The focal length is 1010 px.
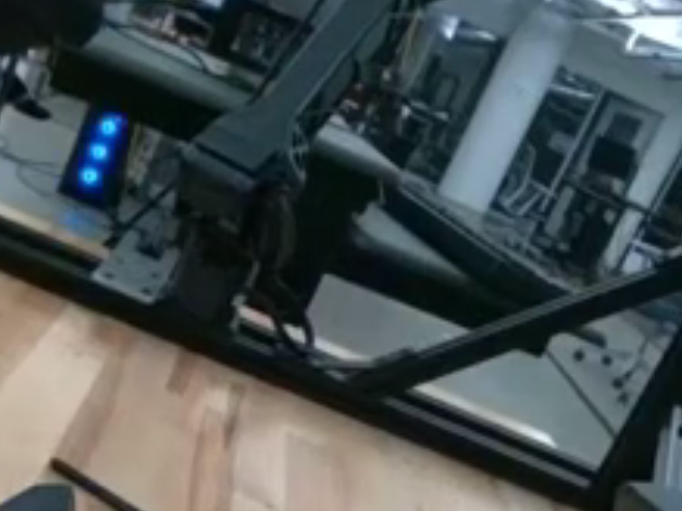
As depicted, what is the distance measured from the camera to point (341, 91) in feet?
2.540

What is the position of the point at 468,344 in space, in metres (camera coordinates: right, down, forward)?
(0.096, 0.070, 0.784)

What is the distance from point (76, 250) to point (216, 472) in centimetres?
28.4

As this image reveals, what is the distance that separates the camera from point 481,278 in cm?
122.5

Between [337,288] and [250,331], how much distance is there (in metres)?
0.441

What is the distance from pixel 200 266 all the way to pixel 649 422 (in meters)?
0.365

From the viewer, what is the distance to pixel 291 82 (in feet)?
2.433

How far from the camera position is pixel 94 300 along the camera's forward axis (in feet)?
2.417

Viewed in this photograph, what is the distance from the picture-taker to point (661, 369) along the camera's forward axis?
0.789 m

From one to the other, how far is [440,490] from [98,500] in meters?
0.294

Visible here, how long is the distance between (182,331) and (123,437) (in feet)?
0.657

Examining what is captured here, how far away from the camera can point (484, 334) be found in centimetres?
78.8

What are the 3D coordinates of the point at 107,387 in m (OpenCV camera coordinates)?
(-0.145, 0.082, 0.611)

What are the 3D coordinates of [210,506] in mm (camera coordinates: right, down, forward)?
(-70, 134, 525)

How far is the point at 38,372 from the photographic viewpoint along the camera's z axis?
586mm

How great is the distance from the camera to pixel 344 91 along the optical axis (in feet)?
2.541

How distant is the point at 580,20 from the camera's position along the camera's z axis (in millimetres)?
4468
